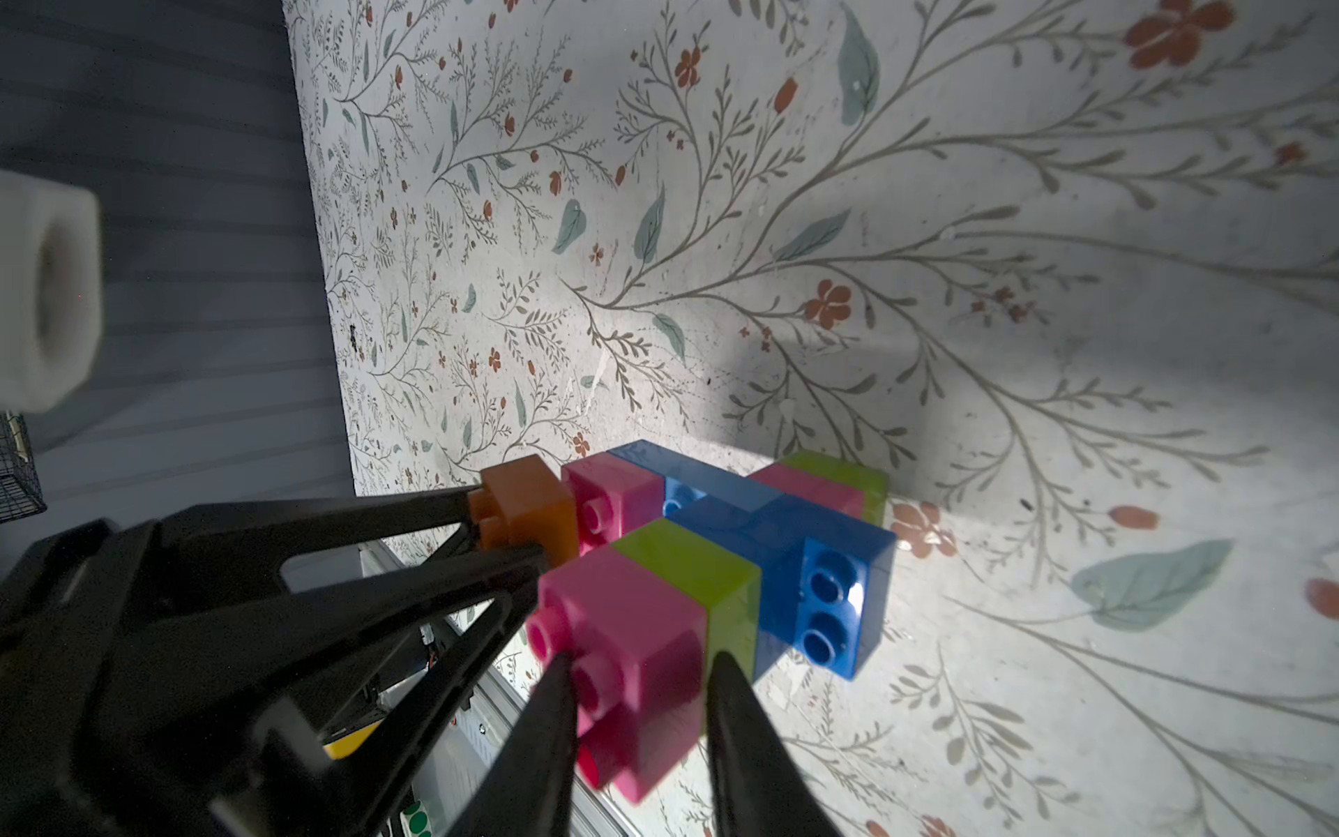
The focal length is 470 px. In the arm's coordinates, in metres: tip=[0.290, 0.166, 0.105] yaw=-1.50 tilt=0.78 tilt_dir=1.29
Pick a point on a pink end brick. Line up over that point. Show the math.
Pink end brick: pixel (806, 486)
Where the gripper would land: (653, 677)
Offset right in the image ≈ -0.005 m (measured parallel to the ground, though from here the point appears right of the landing spot)
Offset up in the image ≈ 0.016 m
Image right, in the arm's axes = (cos(yaw), sin(yaw)) = (cos(-1.50), sin(-1.50)) = (0.071, -0.997)
Image up, in the arm's axes = (-sin(yaw), cos(yaw)) = (0.997, 0.071)
Move = offset right · image right + offset up · image up = -0.005 · (0.071, -0.997) + 0.016 · (0.997, 0.071) = (0.016, 0.006) m
Target = tip + move = (0.290, 0.166) + (0.016, 0.006) = (0.306, 0.172) m
Length of the move = √(0.016² + 0.006²) = 0.017 m
Lined up to begin with (within 0.02 m)? 0.017 < 0.02, so yes
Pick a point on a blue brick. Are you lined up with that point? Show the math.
Blue brick: pixel (694, 480)
Where the gripper would land: (653, 677)
Offset right in the image ≈ -0.030 m (measured parallel to the ground, though from here the point appears right of the landing spot)
Offset up in the image ≈ 0.018 m
Image right, in the arm's axes = (cos(yaw), sin(yaw)) = (cos(-1.50), sin(-1.50)) = (0.071, -0.997)
Image up, in the arm's axes = (-sin(yaw), cos(yaw)) = (0.997, 0.071)
Move = offset right · image right + offset up · image up = -0.030 · (0.071, -0.997) + 0.018 · (0.997, 0.071) = (0.016, 0.031) m
Target = tip + move = (0.290, 0.166) + (0.016, 0.031) = (0.306, 0.197) m
Length of the move = √(0.016² + 0.031²) = 0.035 m
Lined up (within 0.02 m)? 0.035 ≥ 0.02, so no
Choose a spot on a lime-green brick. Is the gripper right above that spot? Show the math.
Lime-green brick: pixel (718, 579)
Where the gripper would land: (653, 677)
Offset right in the image ≈ 0.003 m
Offset up in the image ≈ 0.015 m
Image right, in the arm's axes = (cos(yaw), sin(yaw)) = (cos(-1.50), sin(-1.50)) = (0.071, -0.997)
Image up, in the arm's axes = (-sin(yaw), cos(yaw)) = (0.997, 0.071)
Move = offset right · image right + offset up · image up = 0.003 · (0.071, -0.997) + 0.015 · (0.997, 0.071) = (0.015, -0.002) m
Target = tip + move = (0.290, 0.166) + (0.015, -0.002) = (0.305, 0.164) m
Length of the move = √(0.015² + (-0.002)²) = 0.015 m
Lined up (within 0.02 m)? 0.015 < 0.02, so yes
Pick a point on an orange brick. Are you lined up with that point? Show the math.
Orange brick: pixel (523, 507)
Where the gripper would land: (653, 677)
Offset right in the image ≈ -0.051 m
Offset up in the image ≈ 0.018 m
Image right, in the arm's axes = (cos(yaw), sin(yaw)) = (cos(-1.50), sin(-1.50)) = (0.071, -0.997)
Image up, in the arm's axes = (-sin(yaw), cos(yaw)) = (0.997, 0.071)
Move = offset right · image right + offset up · image up = -0.051 · (0.071, -0.997) + 0.018 · (0.997, 0.071) = (0.014, 0.052) m
Target = tip + move = (0.290, 0.166) + (0.014, 0.052) = (0.304, 0.218) m
Length of the move = √(0.014² + 0.052²) = 0.054 m
Lined up (within 0.02 m)? 0.054 ≥ 0.02, so no
